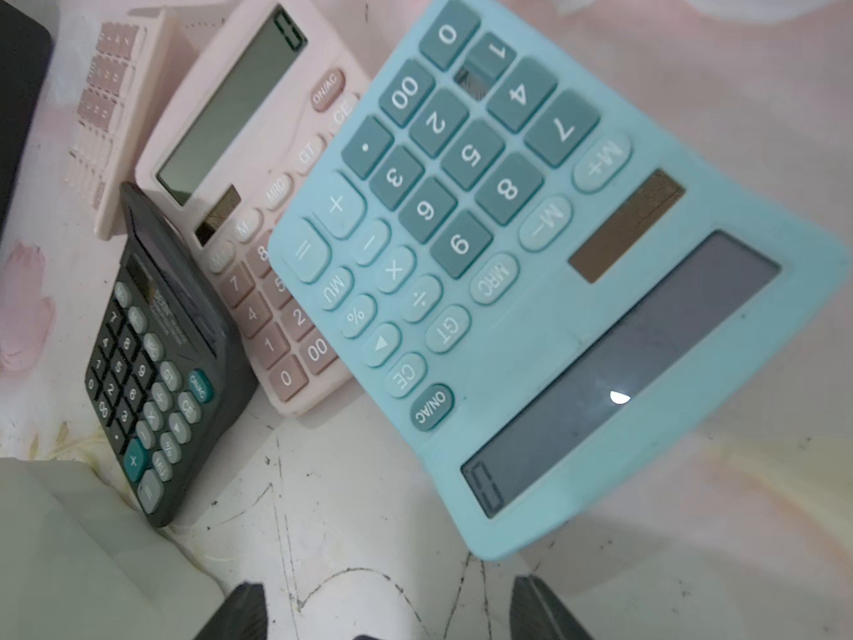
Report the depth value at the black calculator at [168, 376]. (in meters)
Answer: Seen from the camera, the black calculator at [168, 376] lies at a depth of 0.225 m.
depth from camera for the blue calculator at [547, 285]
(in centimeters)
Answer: Measured from the camera, the blue calculator at [547, 285] is 13.4 cm away.
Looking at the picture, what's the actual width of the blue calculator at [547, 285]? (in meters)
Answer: The width of the blue calculator at [547, 285] is 0.148 m.
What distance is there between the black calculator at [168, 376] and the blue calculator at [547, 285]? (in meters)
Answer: Straight-line distance, the black calculator at [168, 376] to the blue calculator at [547, 285]: 0.189 m.
